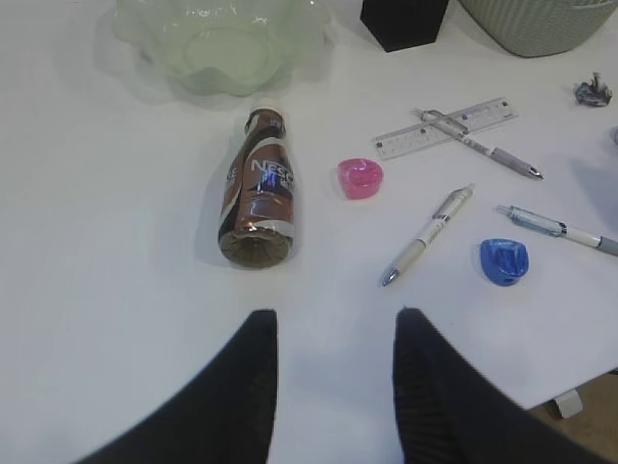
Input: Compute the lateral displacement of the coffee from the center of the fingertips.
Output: Probably 5.6 cm to the left.
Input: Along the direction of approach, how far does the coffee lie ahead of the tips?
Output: Roughly 26.7 cm.
